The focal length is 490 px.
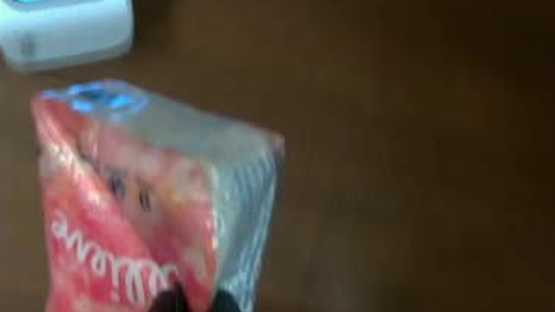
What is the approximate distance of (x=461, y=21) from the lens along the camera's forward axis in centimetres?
47.1

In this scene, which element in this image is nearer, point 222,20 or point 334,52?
point 222,20

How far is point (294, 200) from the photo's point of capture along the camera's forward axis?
399 millimetres

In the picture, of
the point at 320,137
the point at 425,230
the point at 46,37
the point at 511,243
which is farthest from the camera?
the point at 511,243

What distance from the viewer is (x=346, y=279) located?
409 mm

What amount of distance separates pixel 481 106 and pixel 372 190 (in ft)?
0.440

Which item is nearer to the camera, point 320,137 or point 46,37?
point 46,37

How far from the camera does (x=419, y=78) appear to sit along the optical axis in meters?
0.450

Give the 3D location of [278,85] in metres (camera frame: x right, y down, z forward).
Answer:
(-0.001, -0.057, 0.402)

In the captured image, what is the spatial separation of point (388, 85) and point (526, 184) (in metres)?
0.158

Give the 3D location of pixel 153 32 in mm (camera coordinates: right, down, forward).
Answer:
(-95, -96, 367)

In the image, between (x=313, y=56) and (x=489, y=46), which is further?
(x=489, y=46)

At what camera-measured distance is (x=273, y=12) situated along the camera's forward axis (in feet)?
1.329

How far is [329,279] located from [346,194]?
69 millimetres

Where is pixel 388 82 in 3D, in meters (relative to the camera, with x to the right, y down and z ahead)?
(0.093, -0.063, 0.439)

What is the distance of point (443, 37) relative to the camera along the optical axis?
46.3 cm

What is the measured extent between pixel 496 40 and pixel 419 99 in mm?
103

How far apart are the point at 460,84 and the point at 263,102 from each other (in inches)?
7.34

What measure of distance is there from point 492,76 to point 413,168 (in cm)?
12.1

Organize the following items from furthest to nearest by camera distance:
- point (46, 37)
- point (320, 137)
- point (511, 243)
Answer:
point (511, 243)
point (320, 137)
point (46, 37)

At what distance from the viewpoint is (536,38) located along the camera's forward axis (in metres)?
0.499

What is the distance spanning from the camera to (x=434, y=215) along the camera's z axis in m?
0.444

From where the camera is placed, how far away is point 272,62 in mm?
401
